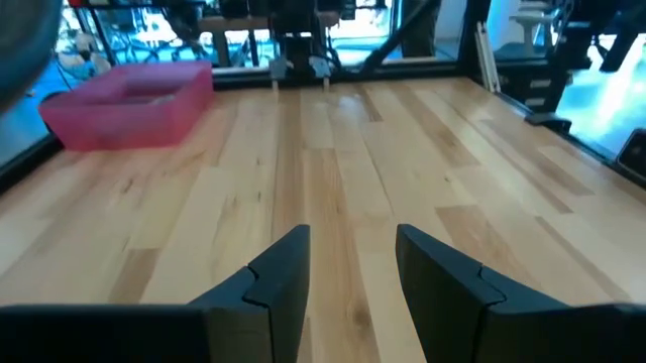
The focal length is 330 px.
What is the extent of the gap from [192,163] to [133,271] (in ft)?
0.606

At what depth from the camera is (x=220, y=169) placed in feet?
1.368

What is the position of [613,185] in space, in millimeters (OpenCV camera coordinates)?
(316, 0, 355)

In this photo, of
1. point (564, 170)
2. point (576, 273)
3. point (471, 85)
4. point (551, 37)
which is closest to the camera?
point (576, 273)

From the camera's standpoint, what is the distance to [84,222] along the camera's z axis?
33.8cm

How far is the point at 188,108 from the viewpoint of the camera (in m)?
0.510

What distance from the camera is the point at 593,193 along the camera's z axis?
13.55 inches

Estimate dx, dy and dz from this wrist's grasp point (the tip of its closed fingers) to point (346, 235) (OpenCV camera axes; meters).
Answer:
(0.010, 0.028, 0.197)

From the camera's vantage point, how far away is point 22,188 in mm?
400

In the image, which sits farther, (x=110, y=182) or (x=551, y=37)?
(x=551, y=37)

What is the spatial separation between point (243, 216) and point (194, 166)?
137 mm

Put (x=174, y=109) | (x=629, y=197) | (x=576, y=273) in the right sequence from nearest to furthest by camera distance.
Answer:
(x=576, y=273) < (x=629, y=197) < (x=174, y=109)

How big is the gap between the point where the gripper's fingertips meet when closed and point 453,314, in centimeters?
4.5

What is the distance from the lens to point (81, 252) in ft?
0.988

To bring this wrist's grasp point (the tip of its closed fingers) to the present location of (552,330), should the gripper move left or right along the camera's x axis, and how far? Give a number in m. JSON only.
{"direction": "right", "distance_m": 0.020}

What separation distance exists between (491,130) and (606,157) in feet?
0.456

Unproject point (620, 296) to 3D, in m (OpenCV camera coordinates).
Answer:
(0.218, 0.083, 0.239)

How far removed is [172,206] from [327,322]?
8.75 inches

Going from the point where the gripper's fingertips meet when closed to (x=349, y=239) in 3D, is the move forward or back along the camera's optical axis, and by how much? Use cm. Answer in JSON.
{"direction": "forward", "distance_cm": 19.3}

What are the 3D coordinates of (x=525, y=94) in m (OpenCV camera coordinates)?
(0.450, -0.204, 0.729)

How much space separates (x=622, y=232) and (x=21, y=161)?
2.257 feet

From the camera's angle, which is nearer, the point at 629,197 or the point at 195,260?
the point at 195,260

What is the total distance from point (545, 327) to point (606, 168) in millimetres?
455

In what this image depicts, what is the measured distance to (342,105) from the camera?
59.1 centimetres

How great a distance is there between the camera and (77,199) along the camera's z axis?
1.228ft

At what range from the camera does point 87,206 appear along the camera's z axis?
14.26 inches

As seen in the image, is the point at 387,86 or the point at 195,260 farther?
the point at 387,86
